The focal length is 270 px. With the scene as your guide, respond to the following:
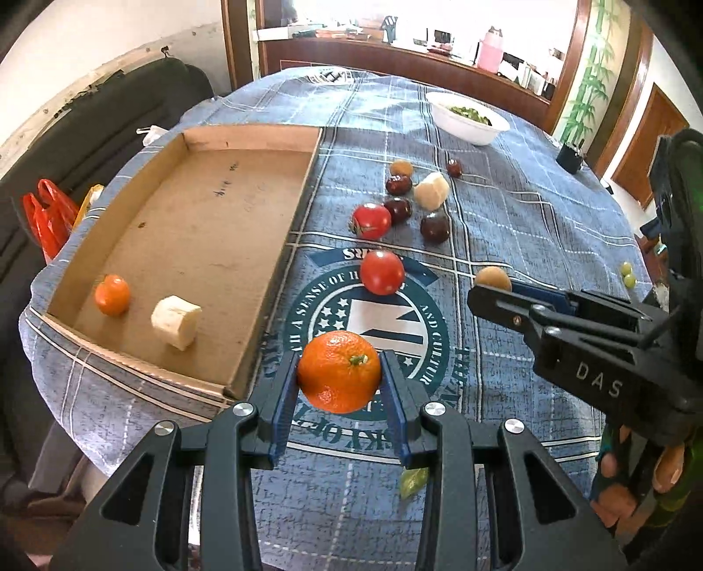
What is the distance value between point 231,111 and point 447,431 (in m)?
0.526

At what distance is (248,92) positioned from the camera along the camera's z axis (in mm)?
425

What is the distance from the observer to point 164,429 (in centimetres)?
6.3

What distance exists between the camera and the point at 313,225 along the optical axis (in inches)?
9.50

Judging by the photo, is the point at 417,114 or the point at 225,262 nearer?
the point at 225,262

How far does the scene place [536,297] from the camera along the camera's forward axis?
13.3 cm

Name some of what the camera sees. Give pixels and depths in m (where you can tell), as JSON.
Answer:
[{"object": "banana chunk", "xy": [432, 189], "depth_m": 0.245}, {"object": "red bag", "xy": [48, 215]}, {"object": "green leaf", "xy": [413, 480], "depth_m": 0.127}]

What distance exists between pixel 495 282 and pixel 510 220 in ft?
0.600

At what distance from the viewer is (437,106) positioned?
330 millimetres

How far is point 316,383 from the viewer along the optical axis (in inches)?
3.99

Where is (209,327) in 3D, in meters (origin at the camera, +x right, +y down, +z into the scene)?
(-0.093, 0.029, 0.179)

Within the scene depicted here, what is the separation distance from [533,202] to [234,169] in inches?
15.33

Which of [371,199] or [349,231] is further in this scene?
[371,199]

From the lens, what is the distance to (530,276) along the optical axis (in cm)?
21.8

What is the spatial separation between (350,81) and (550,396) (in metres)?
0.692

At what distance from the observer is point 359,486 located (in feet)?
0.419

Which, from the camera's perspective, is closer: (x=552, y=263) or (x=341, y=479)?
(x=341, y=479)

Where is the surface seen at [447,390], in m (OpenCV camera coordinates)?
(0.074, 0.070, 0.165)
